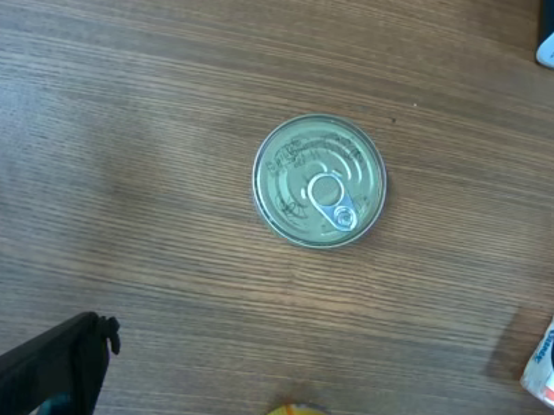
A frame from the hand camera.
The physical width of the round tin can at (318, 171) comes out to 3 in.
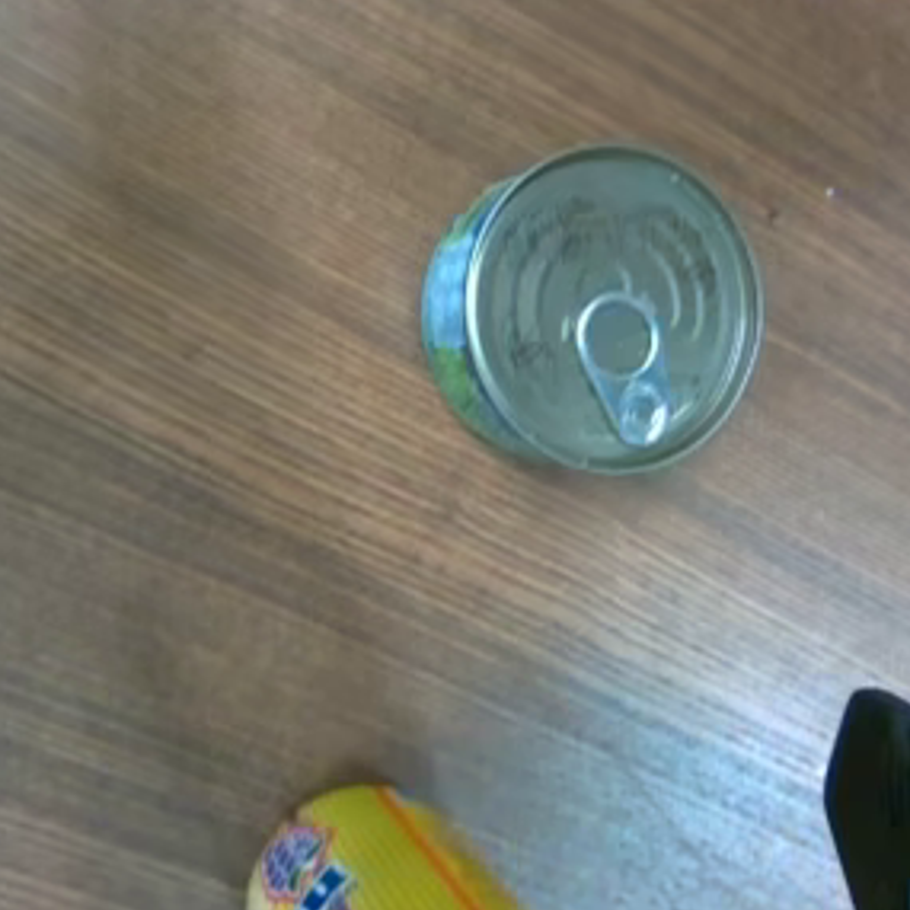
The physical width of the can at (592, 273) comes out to 3 in.
